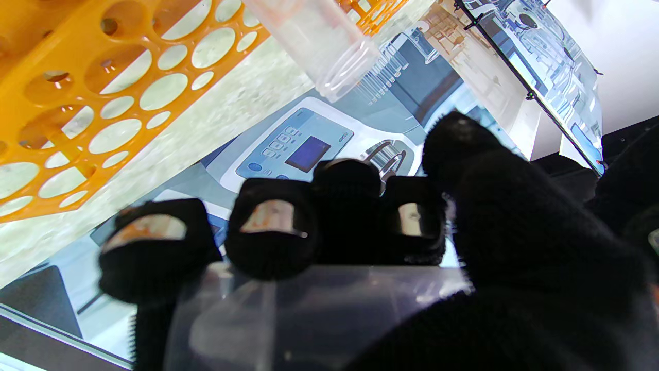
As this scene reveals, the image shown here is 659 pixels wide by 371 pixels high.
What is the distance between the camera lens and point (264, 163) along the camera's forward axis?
0.682m

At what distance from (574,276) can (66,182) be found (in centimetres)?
22.2

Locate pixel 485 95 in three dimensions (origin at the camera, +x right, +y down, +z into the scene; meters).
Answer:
(1.281, -0.742, 2.279)

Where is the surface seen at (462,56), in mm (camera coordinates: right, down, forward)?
(1140, -1097, 2367)

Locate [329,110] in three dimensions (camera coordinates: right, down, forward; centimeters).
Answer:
(0.5, -23.4, 87.0)

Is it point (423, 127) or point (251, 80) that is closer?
point (251, 80)

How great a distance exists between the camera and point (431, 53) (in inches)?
45.02

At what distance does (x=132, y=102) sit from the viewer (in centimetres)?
14.4

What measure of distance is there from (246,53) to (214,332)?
0.172 m

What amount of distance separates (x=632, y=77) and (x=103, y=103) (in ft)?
13.812

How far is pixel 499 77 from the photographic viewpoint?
2530 mm

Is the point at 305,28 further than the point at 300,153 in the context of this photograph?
No

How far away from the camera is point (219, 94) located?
326 millimetres

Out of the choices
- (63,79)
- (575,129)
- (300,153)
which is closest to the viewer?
(63,79)

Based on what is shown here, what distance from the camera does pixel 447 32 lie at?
7.932 ft

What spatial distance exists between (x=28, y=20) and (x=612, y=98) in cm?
430.9

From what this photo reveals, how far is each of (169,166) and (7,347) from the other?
34.2cm

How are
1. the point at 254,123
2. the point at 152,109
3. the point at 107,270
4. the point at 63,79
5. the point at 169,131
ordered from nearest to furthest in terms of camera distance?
the point at 107,270 → the point at 63,79 → the point at 152,109 → the point at 169,131 → the point at 254,123

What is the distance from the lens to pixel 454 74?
3.775 feet

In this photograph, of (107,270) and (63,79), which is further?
(63,79)

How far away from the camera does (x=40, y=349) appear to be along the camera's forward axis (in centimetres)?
39.7

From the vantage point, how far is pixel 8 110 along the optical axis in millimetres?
96

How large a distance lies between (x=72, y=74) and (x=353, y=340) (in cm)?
13.4
